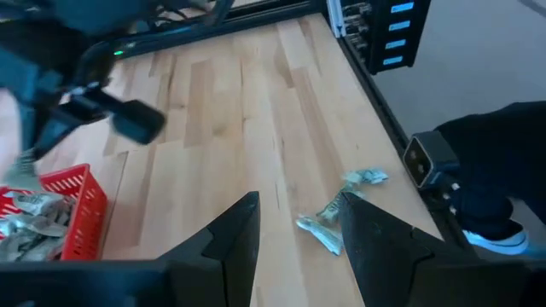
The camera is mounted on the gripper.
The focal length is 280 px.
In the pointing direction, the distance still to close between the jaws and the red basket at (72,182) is 21 cm.
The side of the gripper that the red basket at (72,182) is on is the left.
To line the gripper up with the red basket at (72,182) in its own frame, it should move 26 cm to the left and 9 cm down.
